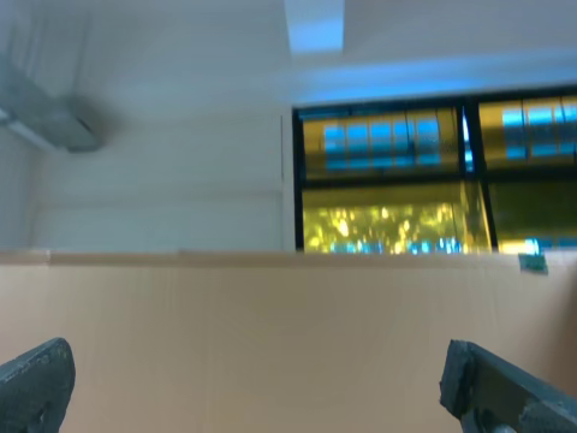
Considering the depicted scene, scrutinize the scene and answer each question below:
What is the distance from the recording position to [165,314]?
2.477ft

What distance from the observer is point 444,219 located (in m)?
2.507

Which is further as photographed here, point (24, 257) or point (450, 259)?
point (24, 257)

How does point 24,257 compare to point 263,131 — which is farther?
point 263,131

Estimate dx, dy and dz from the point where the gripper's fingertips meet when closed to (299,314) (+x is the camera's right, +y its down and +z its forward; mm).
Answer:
(27, 151, 647)

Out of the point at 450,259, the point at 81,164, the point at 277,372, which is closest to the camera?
the point at 277,372

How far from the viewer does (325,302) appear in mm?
746

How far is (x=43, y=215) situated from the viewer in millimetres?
2636

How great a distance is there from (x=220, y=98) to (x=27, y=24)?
4.598 feet

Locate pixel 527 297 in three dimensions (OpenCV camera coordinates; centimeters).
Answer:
(43.6, 14.9, 73.7)

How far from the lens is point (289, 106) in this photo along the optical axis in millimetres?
2735

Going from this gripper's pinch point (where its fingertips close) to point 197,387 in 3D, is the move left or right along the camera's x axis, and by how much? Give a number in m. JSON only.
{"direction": "left", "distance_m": 0.163}

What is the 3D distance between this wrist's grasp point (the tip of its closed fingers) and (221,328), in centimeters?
68.2

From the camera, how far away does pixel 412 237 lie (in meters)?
2.502

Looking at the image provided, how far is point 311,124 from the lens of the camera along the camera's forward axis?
2.716 metres

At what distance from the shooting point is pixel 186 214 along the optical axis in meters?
2.590

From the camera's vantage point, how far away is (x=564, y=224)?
240.8 centimetres

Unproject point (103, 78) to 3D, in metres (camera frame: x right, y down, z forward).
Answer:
(-1.225, -0.915, 2.502)

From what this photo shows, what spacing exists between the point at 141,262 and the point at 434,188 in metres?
2.170

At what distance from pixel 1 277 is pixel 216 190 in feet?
6.076

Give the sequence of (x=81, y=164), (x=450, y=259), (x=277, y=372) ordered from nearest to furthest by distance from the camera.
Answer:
1. (x=277, y=372)
2. (x=450, y=259)
3. (x=81, y=164)

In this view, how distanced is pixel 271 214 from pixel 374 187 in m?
0.698

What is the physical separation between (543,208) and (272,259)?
2293mm

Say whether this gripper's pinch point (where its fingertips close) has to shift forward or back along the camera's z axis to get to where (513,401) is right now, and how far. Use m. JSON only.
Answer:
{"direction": "back", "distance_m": 0.021}

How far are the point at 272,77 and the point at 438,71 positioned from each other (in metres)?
1.038

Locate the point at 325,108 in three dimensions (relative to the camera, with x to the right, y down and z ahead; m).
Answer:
(0.251, -0.747, 2.724)
